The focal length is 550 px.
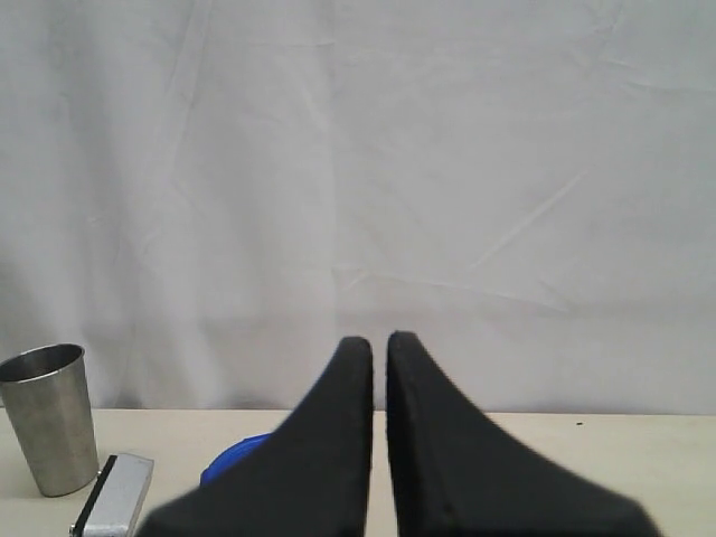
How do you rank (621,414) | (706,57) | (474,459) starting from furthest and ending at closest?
(621,414)
(706,57)
(474,459)

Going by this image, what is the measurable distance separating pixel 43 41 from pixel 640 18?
2.167 ft

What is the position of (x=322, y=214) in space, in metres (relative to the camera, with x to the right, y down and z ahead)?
(-0.042, -0.040, 0.665)

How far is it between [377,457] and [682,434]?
1.094ft

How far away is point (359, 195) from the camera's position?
2.142 ft

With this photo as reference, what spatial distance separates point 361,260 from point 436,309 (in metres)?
0.110

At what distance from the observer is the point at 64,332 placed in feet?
2.504

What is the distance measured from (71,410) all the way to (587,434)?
56.1cm

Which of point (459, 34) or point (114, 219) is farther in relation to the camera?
point (114, 219)

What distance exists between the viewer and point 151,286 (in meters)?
0.722

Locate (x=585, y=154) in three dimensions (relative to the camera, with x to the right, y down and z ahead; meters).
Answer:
(0.249, -0.101, 0.604)

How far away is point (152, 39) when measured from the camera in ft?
2.083

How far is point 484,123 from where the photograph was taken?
0.611 metres

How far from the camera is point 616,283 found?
63.2cm

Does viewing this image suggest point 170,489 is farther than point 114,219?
No

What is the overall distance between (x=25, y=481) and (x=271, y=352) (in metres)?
0.307

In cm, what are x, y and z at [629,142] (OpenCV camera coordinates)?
(29.1, -11.2, 59.4)

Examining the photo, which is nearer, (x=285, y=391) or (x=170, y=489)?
(x=170, y=489)

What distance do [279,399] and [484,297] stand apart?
30.5cm

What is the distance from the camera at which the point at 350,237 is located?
668 mm

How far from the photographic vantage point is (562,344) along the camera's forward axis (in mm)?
659

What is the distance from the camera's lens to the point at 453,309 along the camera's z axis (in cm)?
67.0

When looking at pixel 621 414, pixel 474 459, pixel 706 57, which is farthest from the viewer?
pixel 621 414
